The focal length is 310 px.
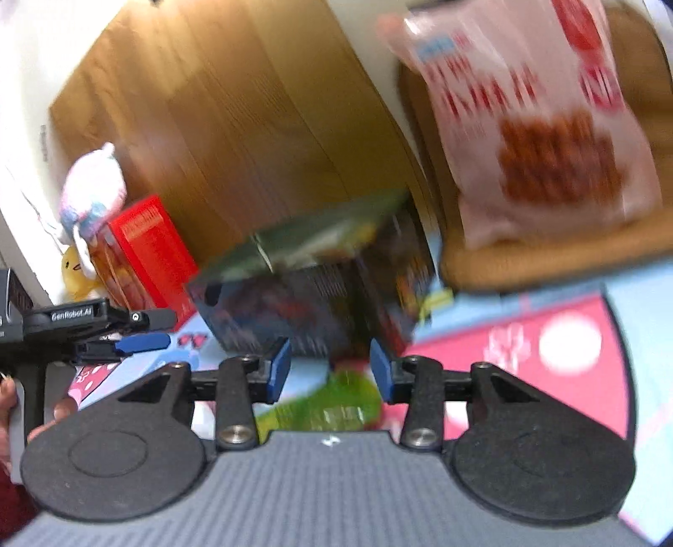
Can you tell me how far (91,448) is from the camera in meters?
0.041

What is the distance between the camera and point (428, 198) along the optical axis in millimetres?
345

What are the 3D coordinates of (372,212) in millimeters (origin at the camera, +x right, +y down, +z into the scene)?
(34, -45, 239)

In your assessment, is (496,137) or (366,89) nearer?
(496,137)

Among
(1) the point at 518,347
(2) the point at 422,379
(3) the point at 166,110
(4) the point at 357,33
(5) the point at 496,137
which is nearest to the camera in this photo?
(2) the point at 422,379

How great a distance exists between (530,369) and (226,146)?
0.407 metres

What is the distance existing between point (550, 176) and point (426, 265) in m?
0.133

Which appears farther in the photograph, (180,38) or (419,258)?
(180,38)

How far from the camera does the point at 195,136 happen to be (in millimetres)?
386

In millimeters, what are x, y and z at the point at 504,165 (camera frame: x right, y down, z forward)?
(144, -86, 217)

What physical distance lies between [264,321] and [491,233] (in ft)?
0.705

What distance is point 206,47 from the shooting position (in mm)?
308

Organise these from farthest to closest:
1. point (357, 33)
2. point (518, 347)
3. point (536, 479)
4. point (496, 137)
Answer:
point (357, 33) → point (496, 137) → point (518, 347) → point (536, 479)

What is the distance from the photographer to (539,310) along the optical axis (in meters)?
0.170

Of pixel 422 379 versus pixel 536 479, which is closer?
pixel 536 479

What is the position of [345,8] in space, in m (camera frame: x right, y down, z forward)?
(0.019, -0.291, 0.258)

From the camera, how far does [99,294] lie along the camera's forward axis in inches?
20.09

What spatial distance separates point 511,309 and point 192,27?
480mm

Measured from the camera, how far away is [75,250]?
0.482m

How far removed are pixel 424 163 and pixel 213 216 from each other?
1.032ft

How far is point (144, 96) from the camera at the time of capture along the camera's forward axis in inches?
14.83

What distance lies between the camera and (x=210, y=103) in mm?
349

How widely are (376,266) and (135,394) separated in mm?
158
